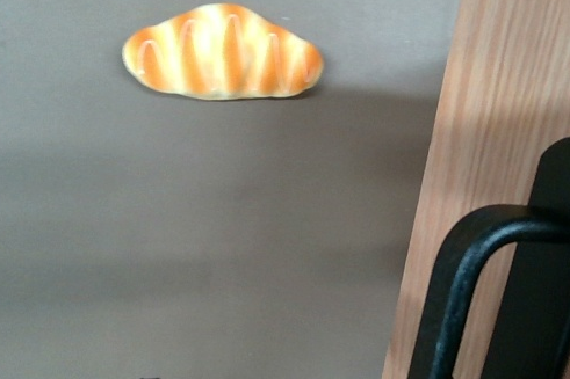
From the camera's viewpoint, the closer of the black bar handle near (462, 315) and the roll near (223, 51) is the black bar handle.
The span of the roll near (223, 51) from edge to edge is 2.4 inches.
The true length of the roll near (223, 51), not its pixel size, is 5.3 inches.
